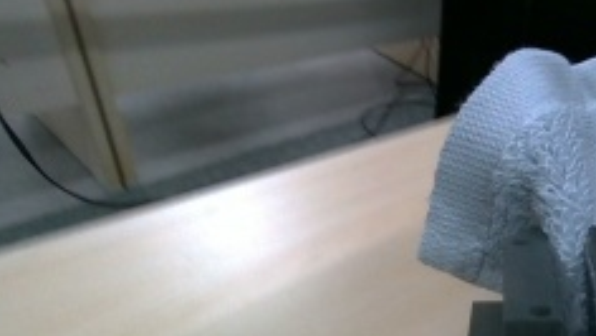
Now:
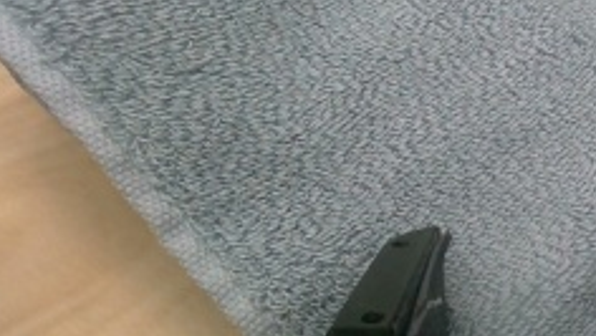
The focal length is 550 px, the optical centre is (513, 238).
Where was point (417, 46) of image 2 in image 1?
out of view
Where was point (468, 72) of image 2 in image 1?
out of view
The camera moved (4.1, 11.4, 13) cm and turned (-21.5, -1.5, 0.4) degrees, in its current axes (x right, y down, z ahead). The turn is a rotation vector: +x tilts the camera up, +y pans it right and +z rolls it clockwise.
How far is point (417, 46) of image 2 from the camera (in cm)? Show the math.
Same point in image 1: out of view, so can't triangulate
Depth ≈ 14.8 cm
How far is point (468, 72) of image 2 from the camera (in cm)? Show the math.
Same point in image 1: out of view, so can't triangulate
Depth ≈ 14.8 cm
